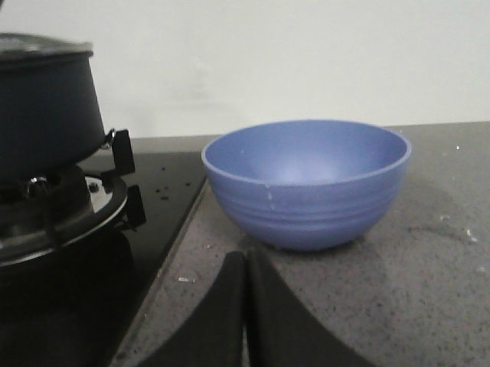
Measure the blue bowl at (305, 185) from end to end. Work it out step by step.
Actual size ~ 12.3 cm
Opposite edges: (210, 185), (400, 185)
Size in the image = 400 - 210 = 190 px
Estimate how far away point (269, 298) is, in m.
0.08
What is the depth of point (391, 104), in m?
0.56
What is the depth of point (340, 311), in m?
0.22
